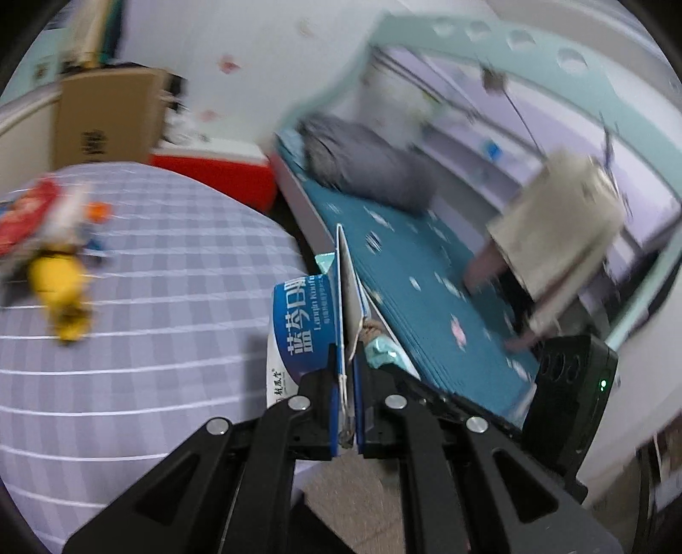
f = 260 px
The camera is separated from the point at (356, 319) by 0.11 m.
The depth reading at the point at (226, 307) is 0.23 m.
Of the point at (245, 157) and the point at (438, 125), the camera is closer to the point at (245, 157).
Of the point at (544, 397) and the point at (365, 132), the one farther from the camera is the point at (365, 132).
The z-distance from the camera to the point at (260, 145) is 1.55 m.
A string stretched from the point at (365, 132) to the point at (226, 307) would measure 1.74 m.
